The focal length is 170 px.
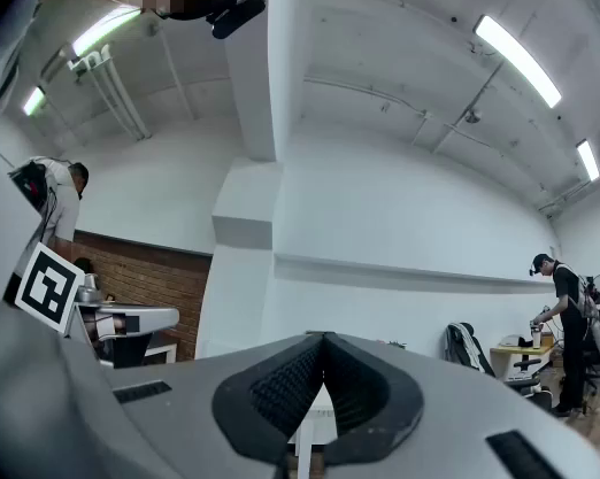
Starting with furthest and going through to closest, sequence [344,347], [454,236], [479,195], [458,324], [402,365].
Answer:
[479,195], [454,236], [458,324], [344,347], [402,365]

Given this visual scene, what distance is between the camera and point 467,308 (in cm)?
111.6

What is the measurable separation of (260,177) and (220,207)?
0.339m

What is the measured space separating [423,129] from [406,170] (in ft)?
1.990

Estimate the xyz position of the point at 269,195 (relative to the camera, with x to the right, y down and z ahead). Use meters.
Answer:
(-0.201, -0.284, 1.125)

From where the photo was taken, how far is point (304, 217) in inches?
49.70

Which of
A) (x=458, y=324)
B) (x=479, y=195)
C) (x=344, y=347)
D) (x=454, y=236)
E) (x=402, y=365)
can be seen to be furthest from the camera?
(x=479, y=195)

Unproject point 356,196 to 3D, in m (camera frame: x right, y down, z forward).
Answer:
(0.457, -0.352, 1.348)

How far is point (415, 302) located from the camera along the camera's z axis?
116.6cm

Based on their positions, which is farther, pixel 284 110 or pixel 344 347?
pixel 284 110

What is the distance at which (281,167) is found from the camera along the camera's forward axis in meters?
1.228

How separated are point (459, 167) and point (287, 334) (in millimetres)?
2732

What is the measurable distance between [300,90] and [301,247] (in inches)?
60.77

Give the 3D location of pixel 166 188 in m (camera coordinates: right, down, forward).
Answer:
(-1.263, -0.475, 1.437)

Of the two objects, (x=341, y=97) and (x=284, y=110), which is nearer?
(x=284, y=110)

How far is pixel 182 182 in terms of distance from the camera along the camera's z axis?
57.27 inches

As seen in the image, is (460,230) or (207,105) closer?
(460,230)

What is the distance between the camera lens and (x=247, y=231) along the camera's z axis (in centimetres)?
109.6

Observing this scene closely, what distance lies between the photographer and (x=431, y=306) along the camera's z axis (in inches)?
45.19

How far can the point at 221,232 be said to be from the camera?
112.7cm

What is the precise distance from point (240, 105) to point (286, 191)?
67.7 cm

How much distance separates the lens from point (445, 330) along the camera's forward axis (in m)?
1.062

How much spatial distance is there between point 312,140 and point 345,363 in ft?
6.097
